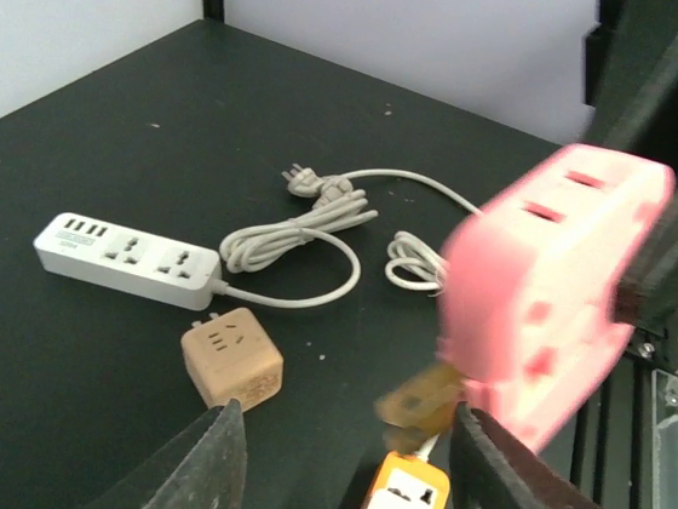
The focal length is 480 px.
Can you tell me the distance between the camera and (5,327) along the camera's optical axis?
394 millimetres

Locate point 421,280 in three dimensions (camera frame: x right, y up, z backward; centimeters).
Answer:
(8.6, -2.7, -49.1)

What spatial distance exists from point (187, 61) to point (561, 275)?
76.3 centimetres

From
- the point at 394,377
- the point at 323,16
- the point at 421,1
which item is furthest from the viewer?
the point at 323,16

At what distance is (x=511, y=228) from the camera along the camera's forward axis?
80mm

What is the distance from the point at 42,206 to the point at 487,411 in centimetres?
52.5

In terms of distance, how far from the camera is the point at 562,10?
0.650 metres

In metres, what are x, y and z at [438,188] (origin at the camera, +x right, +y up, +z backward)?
(0.124, 0.082, -0.594)

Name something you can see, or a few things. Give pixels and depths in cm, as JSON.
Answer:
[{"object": "tan cube adapter", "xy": [231, 360], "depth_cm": 33.9}, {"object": "pink adapter", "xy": [550, 289], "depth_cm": 8.0}, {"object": "white power strip", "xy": [126, 256], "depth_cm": 42.2}, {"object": "brownish stub", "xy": [417, 405], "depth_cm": 9.5}]

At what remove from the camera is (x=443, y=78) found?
776 millimetres

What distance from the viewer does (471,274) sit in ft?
0.262

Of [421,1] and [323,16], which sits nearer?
[421,1]

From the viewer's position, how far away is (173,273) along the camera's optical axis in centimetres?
41.7

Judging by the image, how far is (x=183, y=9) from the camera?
32.47 inches

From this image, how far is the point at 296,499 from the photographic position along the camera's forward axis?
1.098 ft

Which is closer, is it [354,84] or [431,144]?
[431,144]

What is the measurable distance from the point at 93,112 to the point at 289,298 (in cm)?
38.1

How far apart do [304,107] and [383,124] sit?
11.5 cm
